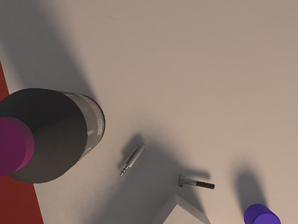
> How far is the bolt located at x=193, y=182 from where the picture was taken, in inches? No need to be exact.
15 in
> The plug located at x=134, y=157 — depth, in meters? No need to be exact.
0.37 m
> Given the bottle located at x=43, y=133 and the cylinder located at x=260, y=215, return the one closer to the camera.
the bottle
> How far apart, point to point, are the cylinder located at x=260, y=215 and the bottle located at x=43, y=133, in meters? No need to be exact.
0.24 m
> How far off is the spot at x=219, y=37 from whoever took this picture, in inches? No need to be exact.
15 in
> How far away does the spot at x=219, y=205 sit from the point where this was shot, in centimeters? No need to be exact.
38 cm
